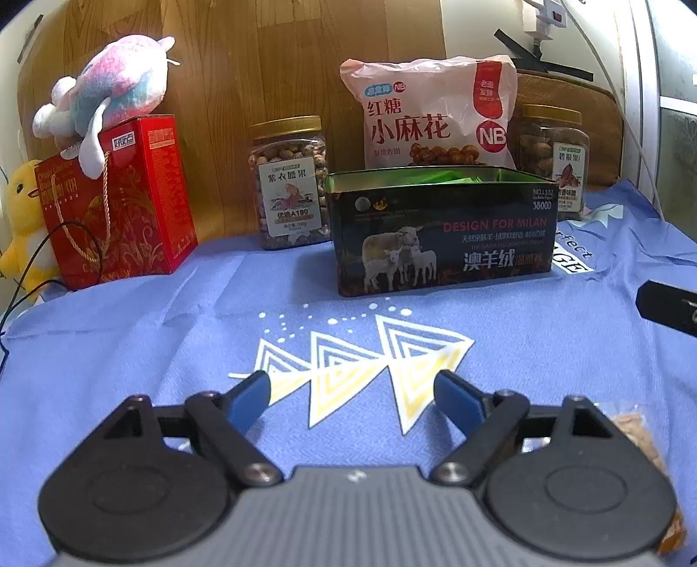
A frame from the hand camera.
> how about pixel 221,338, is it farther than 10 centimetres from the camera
Yes.
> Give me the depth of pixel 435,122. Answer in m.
0.342 metres.
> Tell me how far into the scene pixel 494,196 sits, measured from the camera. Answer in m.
0.229 metres.
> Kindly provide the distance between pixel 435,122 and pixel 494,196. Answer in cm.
17.5 centimetres.
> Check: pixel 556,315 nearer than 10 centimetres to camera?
No.
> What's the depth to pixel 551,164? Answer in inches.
13.8 inches.
